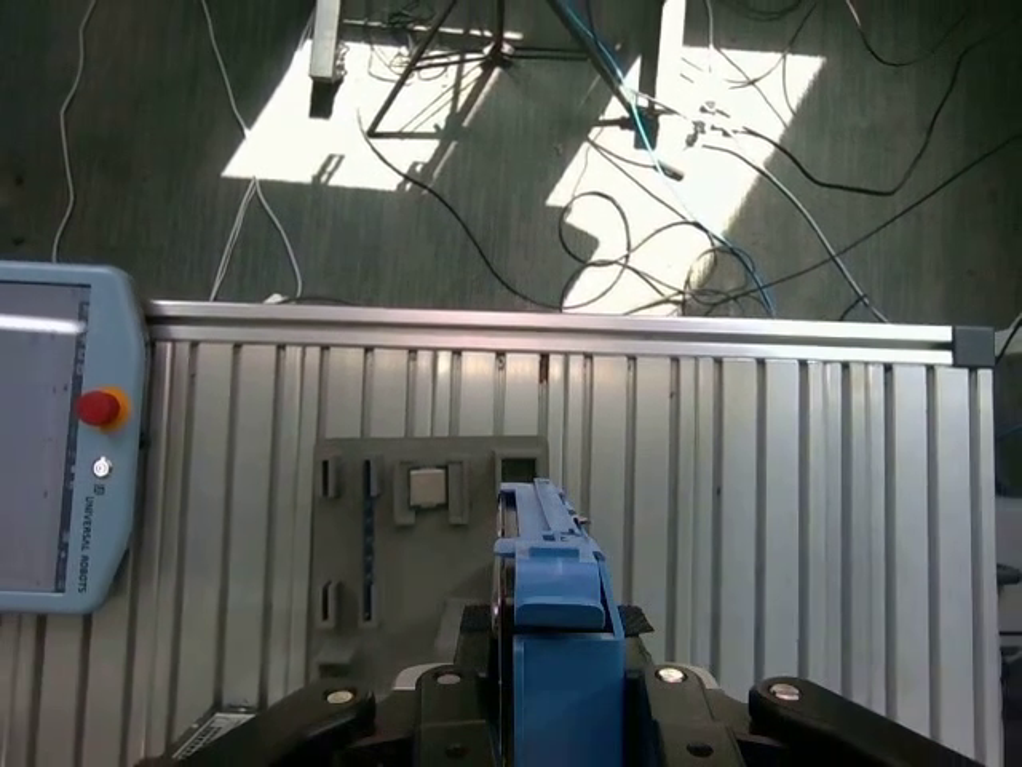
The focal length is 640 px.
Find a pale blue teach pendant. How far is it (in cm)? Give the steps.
Position in the image: (56, 462)
Edge pixels: (75, 264), (75, 614)
Size in the image = 614 - 264 = 350 px
Actual size: about 29.7 cm
Depth = focal length * actual size / size in the image = 640 * 29.7 / 350 = 54.3 cm
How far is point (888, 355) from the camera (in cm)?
58.3
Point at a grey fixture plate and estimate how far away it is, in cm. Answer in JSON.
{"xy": [384, 550], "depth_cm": 55.5}
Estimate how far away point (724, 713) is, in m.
0.110
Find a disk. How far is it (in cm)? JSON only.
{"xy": [558, 596], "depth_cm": 12.4}
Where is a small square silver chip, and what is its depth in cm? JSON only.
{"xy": [425, 486], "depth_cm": 55.1}
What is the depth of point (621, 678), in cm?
12.0
